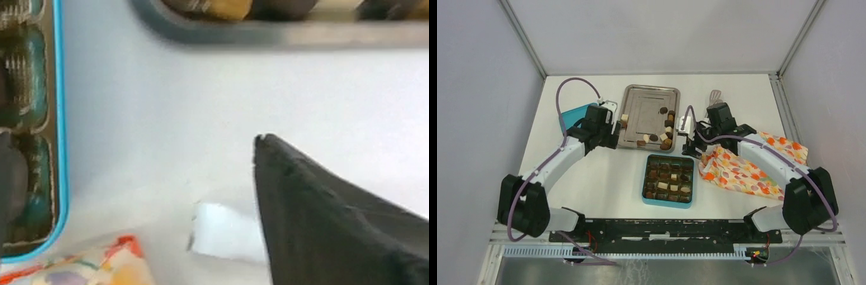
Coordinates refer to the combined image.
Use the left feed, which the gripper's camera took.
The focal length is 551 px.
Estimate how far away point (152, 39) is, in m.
0.27
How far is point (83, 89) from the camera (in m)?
0.27
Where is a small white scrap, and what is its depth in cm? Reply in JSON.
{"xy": [225, 231], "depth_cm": 27.4}
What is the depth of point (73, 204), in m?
0.26
